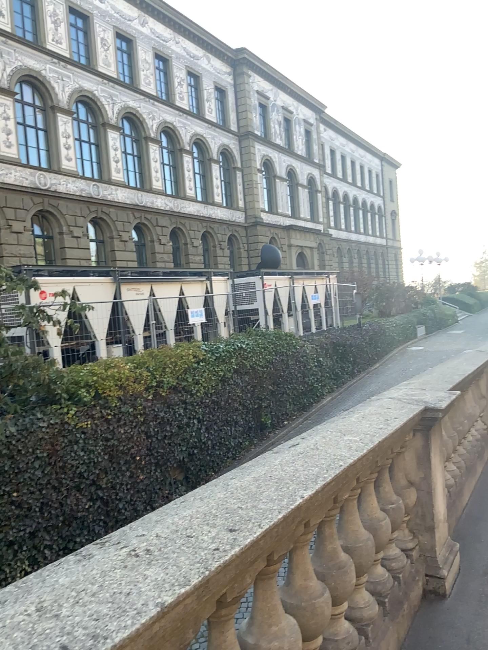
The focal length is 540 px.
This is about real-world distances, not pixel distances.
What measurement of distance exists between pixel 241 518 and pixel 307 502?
280 millimetres

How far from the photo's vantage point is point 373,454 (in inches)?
98.0

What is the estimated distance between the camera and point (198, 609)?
3.80ft

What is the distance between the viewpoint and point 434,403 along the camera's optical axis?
9.51ft

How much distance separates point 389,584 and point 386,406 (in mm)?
812

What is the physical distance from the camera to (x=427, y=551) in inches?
117

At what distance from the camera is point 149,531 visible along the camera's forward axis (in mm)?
1234

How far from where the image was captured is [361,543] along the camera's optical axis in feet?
7.43

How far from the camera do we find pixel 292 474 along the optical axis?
5.41 ft

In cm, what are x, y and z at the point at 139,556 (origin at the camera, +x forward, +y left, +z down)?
(111, 21, 49)

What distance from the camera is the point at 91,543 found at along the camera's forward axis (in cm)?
115

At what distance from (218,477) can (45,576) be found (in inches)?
26.3

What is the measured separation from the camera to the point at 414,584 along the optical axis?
2656 mm

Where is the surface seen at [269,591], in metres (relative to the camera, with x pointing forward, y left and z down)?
(1.61, -0.08, 0.82)

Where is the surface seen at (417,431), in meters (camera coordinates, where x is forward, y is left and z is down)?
(2.91, -0.93, 0.61)
